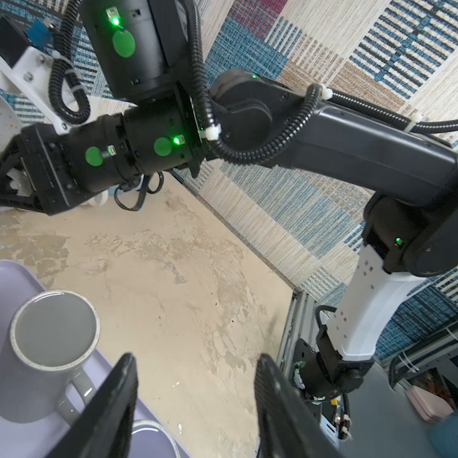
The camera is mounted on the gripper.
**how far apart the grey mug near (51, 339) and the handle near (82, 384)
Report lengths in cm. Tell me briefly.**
5.0 cm or so.

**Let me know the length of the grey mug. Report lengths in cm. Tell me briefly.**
Estimated 12.9 cm.

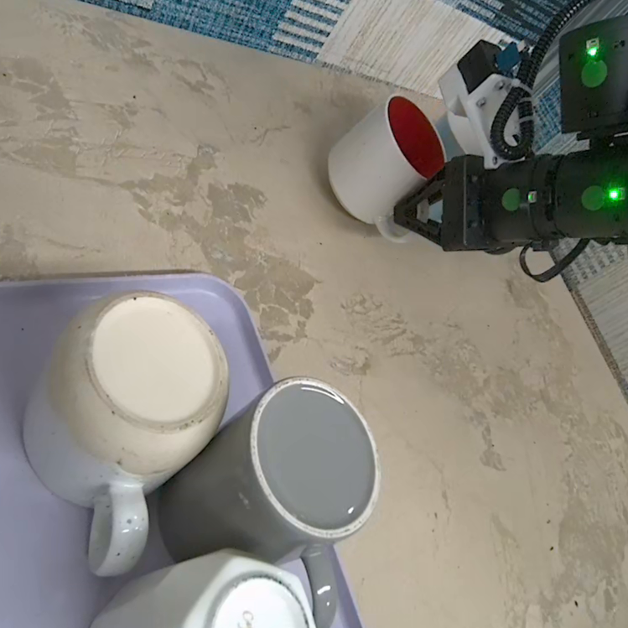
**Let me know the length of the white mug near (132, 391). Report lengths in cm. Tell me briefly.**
Estimated 11.3 cm.

